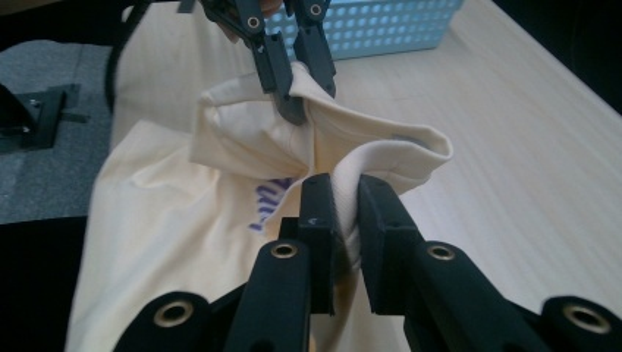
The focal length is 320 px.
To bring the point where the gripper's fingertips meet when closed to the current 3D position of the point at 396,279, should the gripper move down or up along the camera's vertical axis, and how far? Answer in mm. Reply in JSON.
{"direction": "down", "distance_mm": 17}

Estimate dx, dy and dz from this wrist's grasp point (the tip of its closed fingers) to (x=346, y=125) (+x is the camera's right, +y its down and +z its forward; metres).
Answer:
(0.007, -0.028, 0.023)

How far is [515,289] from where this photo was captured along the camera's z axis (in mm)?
265

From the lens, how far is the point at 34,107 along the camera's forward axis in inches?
49.11

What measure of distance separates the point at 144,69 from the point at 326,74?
0.329 metres

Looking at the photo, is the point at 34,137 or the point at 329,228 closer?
the point at 329,228

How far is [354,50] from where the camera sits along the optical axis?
0.423m

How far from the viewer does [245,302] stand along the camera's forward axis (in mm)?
54

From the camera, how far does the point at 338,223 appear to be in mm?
92

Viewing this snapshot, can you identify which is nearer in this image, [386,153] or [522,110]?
[386,153]

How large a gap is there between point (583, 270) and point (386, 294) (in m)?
0.309

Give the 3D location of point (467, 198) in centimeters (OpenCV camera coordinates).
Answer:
(15.5, 2.3, 31.5)

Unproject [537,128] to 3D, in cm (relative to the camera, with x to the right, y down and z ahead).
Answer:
(27.5, -5.7, 38.3)

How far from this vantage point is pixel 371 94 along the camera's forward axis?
0.395 m

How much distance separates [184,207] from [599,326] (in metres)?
0.285

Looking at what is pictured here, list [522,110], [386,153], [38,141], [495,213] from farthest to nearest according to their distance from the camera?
[38,141] > [522,110] > [495,213] > [386,153]

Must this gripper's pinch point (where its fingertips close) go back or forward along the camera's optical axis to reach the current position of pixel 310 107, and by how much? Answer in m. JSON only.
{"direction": "forward", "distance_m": 0.031}

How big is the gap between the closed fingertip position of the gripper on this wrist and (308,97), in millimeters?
47

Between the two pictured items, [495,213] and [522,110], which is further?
[522,110]

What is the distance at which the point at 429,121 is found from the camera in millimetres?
376

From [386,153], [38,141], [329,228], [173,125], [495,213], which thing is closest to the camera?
[329,228]

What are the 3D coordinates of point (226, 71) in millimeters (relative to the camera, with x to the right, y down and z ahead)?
(-105, -132, 400)

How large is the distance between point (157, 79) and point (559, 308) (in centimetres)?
42.2

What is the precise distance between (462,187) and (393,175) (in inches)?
9.04

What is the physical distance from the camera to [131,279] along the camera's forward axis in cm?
24.7

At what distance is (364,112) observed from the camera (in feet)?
1.232

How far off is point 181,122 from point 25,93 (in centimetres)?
142.5
